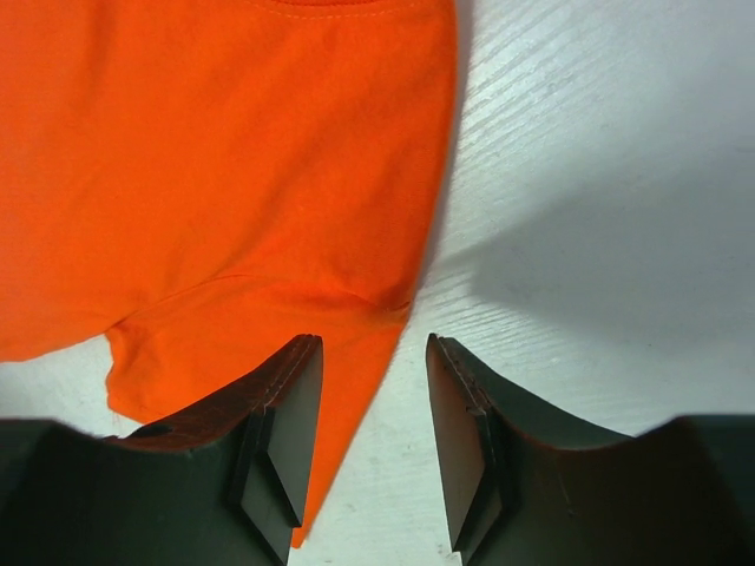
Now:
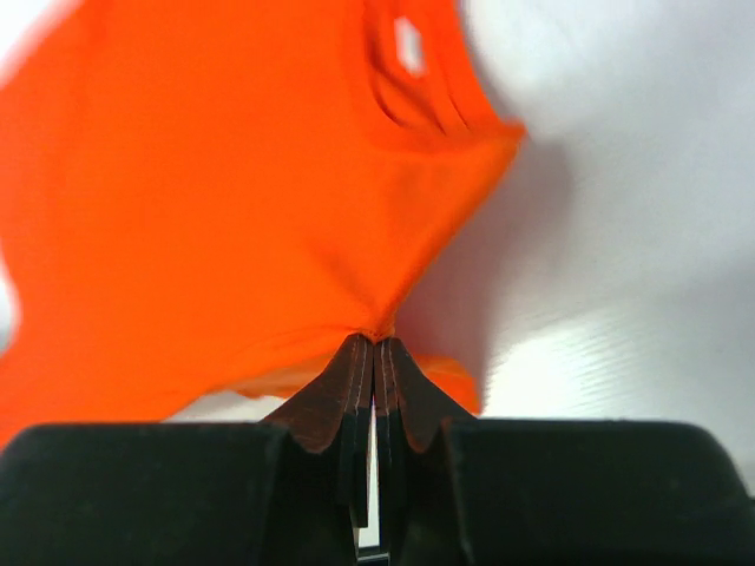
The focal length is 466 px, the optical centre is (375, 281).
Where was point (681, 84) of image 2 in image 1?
out of view
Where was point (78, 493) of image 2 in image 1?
on the gripper
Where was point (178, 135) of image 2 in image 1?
out of view
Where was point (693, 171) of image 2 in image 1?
out of view
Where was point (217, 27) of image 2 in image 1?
out of view
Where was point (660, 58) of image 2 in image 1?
out of view
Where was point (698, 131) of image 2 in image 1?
out of view
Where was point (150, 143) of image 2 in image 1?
out of view
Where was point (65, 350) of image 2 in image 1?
out of view
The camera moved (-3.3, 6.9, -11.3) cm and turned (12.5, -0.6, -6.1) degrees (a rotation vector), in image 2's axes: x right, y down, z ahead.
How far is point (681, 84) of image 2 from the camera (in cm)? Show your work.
Match in image 1: out of view, so can't triangulate
Estimated depth: about 21.6 cm
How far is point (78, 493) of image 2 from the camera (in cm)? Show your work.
Match in image 1: it moves with the camera, so can't triangulate
Estimated depth: about 3.0 cm
